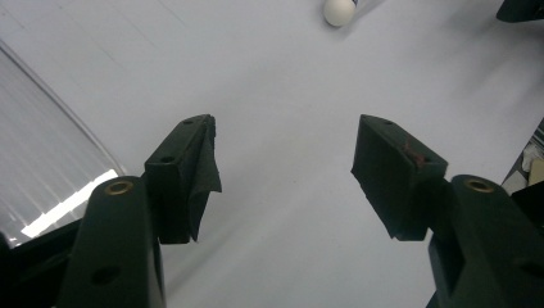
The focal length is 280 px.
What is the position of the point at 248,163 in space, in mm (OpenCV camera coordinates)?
(-17, 7, 201)

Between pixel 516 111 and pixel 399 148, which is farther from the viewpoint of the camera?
pixel 516 111

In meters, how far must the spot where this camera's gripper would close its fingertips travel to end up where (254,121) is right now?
0.107

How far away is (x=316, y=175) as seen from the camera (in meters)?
0.207

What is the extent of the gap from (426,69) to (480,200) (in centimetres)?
22.6

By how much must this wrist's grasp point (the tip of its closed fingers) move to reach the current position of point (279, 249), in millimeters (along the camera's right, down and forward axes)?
(0, 69, 80)

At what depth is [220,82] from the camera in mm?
216

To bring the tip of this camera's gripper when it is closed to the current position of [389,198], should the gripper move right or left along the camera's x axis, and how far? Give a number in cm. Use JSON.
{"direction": "right", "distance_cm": 3.2}

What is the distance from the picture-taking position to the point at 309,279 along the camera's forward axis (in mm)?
185

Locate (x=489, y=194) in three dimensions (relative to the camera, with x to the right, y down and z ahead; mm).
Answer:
(54, 10, 69)

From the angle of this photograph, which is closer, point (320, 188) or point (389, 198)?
point (389, 198)

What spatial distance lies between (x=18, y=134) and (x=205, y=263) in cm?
14.9

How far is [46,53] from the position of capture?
0.201m

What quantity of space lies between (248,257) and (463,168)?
189 mm

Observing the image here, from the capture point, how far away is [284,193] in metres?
0.199

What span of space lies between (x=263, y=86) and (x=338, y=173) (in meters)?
0.089

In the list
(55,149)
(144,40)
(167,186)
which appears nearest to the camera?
(167,186)

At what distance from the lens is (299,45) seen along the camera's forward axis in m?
0.239

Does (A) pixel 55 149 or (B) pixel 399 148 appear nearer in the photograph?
(B) pixel 399 148

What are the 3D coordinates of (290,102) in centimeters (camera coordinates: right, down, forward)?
(1.5, -4.2, 22.1)

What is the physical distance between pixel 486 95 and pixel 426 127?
0.078m

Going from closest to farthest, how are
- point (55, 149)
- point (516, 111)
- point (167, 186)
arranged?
point (167, 186)
point (55, 149)
point (516, 111)

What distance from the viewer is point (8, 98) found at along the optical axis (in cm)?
18.7

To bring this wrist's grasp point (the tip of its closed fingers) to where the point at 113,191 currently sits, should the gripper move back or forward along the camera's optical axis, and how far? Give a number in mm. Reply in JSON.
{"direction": "back", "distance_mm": 37}

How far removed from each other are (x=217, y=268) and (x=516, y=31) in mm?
369

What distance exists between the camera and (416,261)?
200mm

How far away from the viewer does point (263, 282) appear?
0.180m
